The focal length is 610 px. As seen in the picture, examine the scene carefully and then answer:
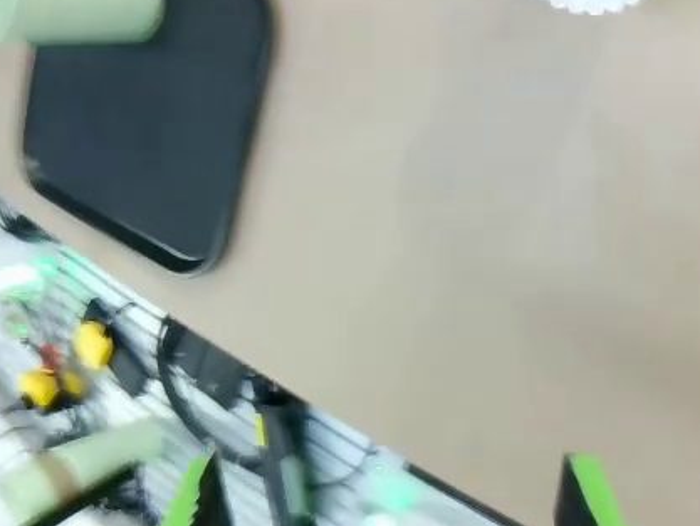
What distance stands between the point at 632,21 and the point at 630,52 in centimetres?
2.0

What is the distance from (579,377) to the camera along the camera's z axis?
0.367m

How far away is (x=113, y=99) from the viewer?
1.782ft

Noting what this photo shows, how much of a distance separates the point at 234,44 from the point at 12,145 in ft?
1.243

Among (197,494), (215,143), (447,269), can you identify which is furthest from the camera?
(215,143)

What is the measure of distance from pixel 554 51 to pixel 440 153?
100 mm

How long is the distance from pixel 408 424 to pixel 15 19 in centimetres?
41.9

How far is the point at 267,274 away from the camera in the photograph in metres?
0.483

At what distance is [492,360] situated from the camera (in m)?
0.397

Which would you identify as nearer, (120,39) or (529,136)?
(529,136)

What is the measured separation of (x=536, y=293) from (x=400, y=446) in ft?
0.526

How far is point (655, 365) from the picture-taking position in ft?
1.118

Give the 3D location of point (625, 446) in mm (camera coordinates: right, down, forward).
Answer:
(179, 118, 357)

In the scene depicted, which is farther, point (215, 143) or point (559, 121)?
point (215, 143)

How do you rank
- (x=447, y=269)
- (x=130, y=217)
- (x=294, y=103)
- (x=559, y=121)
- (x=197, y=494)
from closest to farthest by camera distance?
(x=197, y=494) < (x=559, y=121) < (x=447, y=269) < (x=294, y=103) < (x=130, y=217)

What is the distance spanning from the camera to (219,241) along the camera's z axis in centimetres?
48.8

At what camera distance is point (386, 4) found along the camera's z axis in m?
0.392

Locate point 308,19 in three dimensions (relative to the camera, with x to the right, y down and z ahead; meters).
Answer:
(-0.032, -0.179, 0.425)

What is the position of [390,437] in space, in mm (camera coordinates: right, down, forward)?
(30, 132, 448)

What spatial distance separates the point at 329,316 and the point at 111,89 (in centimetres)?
31.1

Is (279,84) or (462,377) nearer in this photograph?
(462,377)

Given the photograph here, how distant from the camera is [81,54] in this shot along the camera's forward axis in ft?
1.840

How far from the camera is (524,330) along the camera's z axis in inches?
15.05
